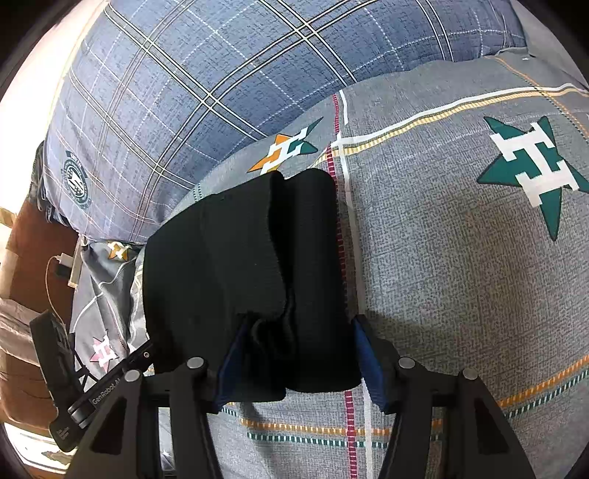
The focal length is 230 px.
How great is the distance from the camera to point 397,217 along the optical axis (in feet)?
0.420

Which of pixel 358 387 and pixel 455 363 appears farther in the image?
pixel 358 387

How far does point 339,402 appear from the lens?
0.363 feet

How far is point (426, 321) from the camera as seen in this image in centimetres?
10.1

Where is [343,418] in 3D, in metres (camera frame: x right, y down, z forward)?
(0.026, 0.093, 0.106)

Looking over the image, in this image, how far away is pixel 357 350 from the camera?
0.102 meters

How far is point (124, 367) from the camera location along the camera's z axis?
0.113 metres

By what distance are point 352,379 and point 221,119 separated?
1.094 ft

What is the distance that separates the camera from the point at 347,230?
0.145 meters

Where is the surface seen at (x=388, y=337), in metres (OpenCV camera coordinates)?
(0.049, 0.043, 0.110)

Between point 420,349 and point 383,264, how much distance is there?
5.3cm

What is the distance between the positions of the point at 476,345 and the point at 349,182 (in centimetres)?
13.5

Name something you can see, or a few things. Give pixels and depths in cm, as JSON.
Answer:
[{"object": "pants", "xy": [221, 258], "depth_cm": 14.9}]

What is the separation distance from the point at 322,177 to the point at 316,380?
12.2 cm

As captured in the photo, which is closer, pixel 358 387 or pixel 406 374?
pixel 406 374

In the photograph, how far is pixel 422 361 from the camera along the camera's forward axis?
3.76 inches

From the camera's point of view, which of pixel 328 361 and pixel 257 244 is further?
pixel 257 244

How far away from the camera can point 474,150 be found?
0.105 meters
